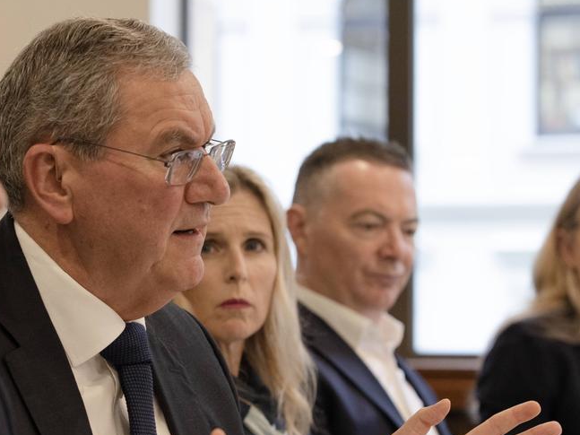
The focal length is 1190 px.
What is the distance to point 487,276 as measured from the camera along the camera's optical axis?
6487 millimetres

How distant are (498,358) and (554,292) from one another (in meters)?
0.35

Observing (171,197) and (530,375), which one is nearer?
(171,197)

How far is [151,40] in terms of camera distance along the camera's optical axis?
2.01 metres

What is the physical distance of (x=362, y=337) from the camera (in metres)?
3.31

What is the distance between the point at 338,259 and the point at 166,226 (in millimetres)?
1496

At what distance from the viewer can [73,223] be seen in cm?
195

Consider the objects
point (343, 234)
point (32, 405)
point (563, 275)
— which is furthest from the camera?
point (563, 275)

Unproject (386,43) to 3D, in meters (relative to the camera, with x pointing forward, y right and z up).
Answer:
(5.41, 0.43, 0.77)

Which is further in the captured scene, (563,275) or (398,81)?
(398,81)

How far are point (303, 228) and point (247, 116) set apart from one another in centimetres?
257

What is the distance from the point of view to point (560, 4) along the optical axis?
6.84 metres

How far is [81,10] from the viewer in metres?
5.44

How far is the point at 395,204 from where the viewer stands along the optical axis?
348 centimetres

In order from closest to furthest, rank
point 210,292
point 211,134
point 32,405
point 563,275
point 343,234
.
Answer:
point 32,405, point 211,134, point 210,292, point 343,234, point 563,275

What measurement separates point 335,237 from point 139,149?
5.06 ft

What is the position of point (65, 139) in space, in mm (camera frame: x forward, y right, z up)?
(1948, -369, 129)

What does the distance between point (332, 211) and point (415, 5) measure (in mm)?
2212

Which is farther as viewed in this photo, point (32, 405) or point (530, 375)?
point (530, 375)

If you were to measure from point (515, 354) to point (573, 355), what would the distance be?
0.58ft

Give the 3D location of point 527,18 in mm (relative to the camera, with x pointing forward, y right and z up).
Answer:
(7902, 1520, 1279)

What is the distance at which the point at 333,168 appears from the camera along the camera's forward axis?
11.5 feet

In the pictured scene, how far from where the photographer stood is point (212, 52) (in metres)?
5.92
